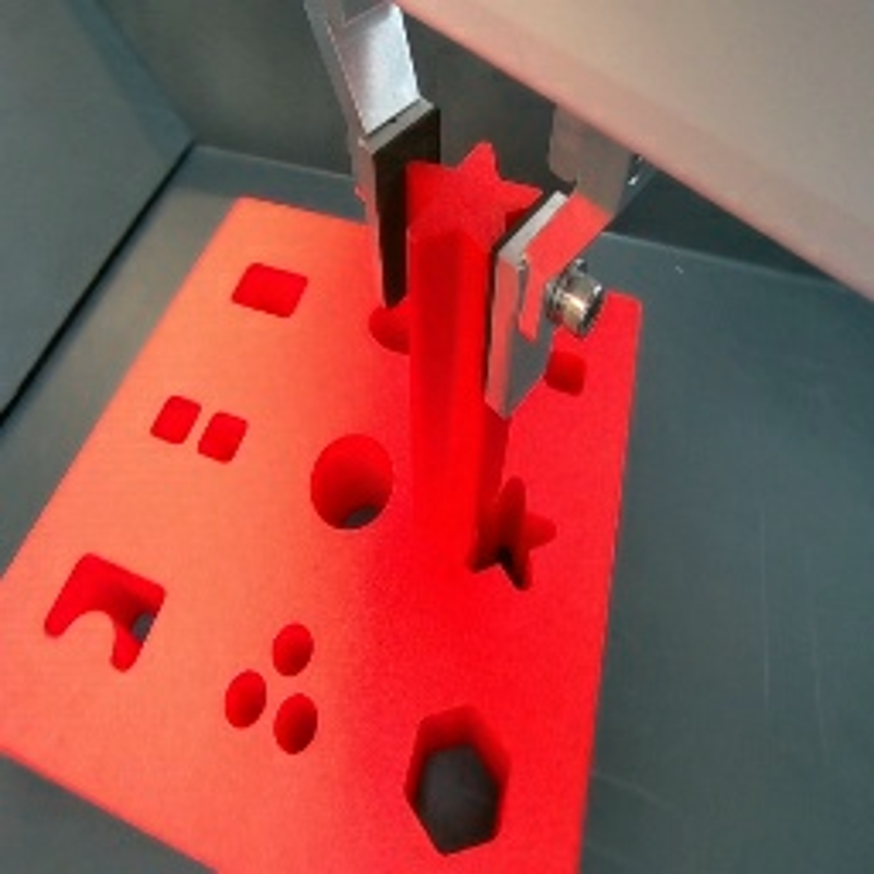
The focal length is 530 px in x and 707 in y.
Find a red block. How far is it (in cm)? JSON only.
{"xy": [230, 629], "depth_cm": 19.8}
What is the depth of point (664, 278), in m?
0.339
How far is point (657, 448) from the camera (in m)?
0.285
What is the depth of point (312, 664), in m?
0.191
